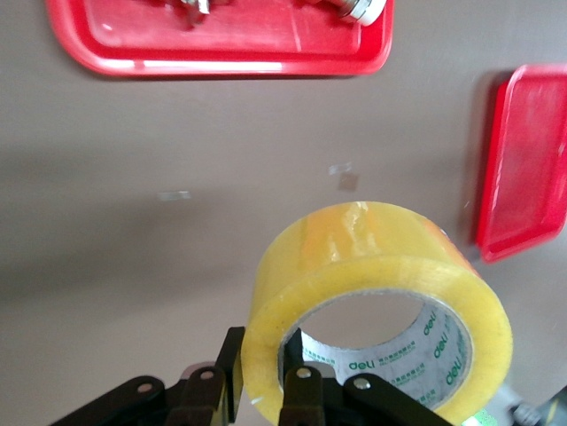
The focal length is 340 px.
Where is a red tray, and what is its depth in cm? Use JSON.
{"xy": [119, 37], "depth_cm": 30.6}
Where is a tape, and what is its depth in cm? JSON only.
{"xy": [349, 248], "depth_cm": 12.0}
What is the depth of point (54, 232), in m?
0.33
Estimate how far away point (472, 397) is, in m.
0.14
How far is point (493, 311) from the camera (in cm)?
12.3
